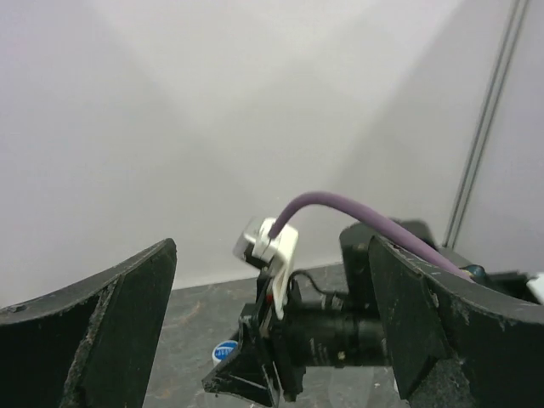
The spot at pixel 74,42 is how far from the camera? 0.551 metres
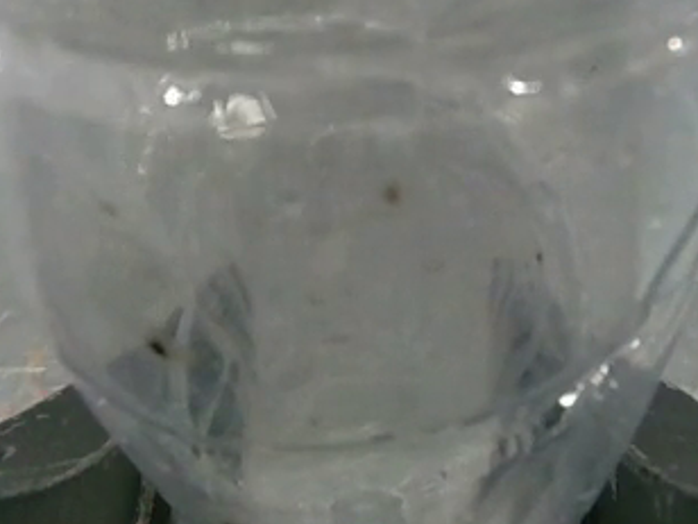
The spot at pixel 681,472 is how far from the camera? 0.071 metres
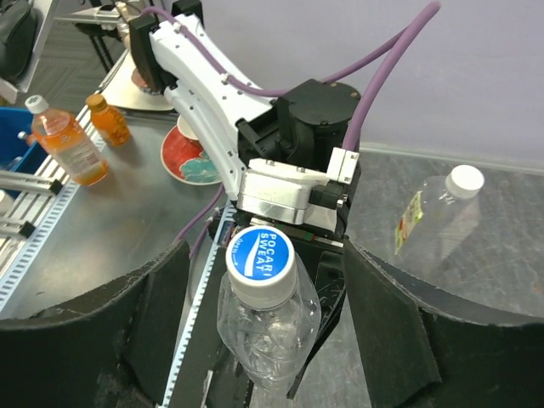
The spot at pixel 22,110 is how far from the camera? 1.411 metres
